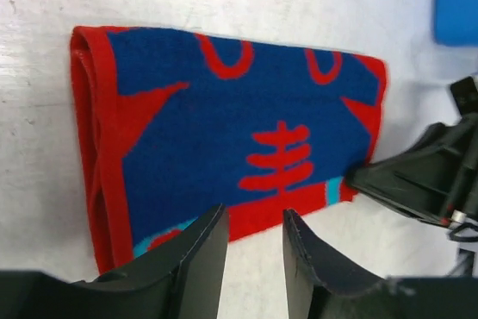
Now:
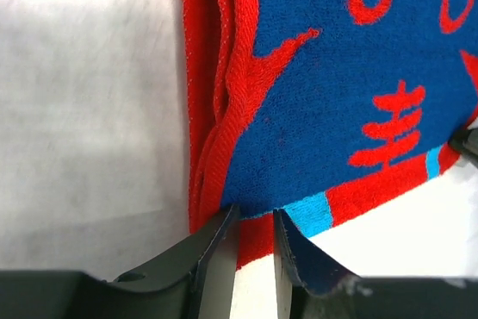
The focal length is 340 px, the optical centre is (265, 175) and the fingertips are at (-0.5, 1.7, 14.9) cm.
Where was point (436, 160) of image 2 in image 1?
[336, 188]
